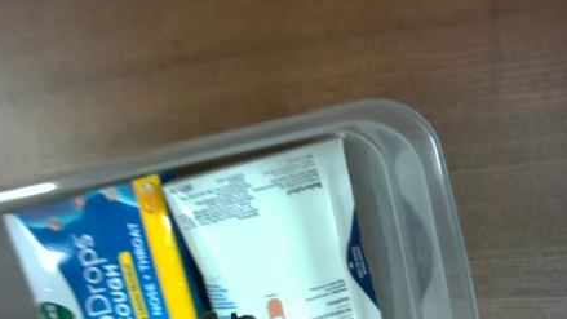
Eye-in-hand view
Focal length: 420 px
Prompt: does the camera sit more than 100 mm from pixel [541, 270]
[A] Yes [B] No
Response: A

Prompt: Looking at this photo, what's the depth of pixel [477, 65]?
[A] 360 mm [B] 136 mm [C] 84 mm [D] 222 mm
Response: D

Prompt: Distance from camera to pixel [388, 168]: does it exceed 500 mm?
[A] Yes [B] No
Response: B

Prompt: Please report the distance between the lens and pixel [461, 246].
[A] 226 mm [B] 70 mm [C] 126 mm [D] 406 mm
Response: A

